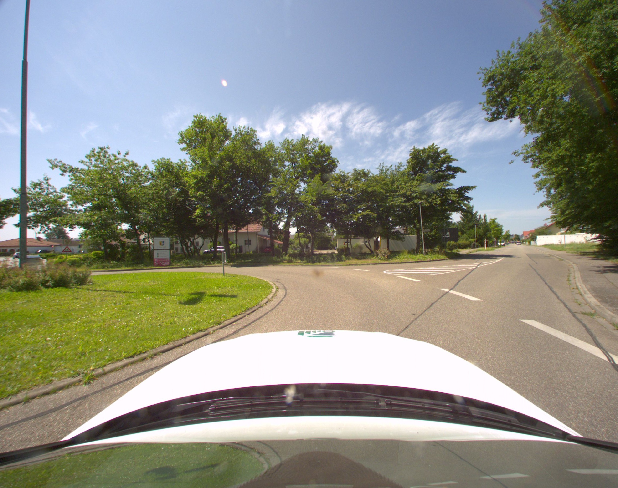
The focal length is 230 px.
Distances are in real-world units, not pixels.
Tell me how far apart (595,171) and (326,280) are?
52.1 ft

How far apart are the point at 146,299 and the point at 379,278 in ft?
26.2

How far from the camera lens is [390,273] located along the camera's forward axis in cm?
1127

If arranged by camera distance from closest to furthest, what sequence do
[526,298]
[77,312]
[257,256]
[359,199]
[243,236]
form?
[77,312], [526,298], [359,199], [257,256], [243,236]

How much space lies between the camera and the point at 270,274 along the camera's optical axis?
12405 millimetres

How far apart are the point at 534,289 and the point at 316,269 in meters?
9.83

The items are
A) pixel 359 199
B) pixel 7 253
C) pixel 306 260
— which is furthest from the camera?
pixel 7 253

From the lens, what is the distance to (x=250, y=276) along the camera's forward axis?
10.9 m

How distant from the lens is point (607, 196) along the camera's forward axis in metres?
13.8

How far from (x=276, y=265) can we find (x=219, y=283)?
10.4 metres

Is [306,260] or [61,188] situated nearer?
[306,260]

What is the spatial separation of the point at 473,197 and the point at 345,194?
1274 cm

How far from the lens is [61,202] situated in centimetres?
2319

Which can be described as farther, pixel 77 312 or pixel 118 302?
pixel 118 302

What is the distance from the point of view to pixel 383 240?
122 feet

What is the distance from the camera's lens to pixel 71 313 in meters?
4.69

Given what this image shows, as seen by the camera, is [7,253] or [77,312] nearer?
[77,312]

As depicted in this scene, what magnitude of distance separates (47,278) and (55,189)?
26717mm

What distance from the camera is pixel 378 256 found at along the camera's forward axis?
19157mm

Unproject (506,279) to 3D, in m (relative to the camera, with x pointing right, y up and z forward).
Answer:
(7.52, -1.43, 9.01)

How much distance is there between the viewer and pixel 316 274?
11.6 m

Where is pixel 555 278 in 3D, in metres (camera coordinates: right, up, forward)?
(9.50, -1.40, 9.05)

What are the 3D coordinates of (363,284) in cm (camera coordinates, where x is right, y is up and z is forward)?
(185, -151, 850)
